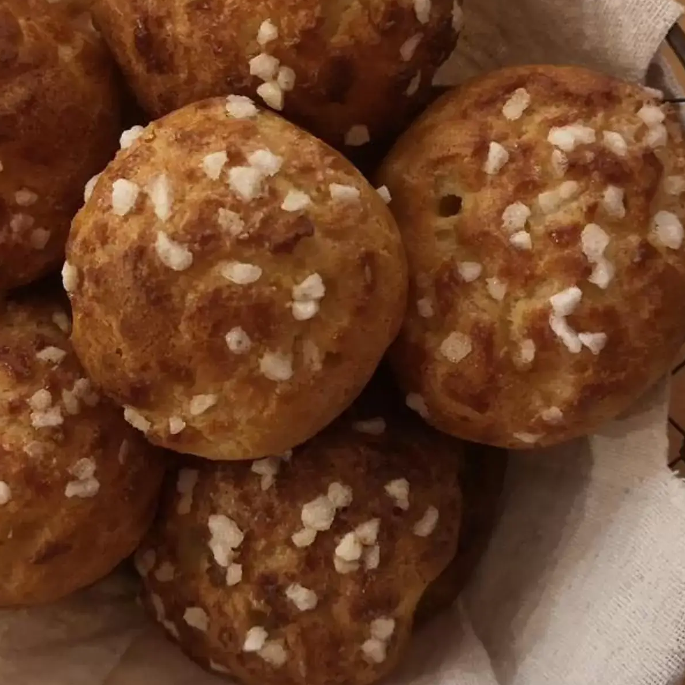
Operator: How far is the pastry at pixel 545,253 from where the picture was taken, in centimeters?
Robot: 35.9 centimetres.
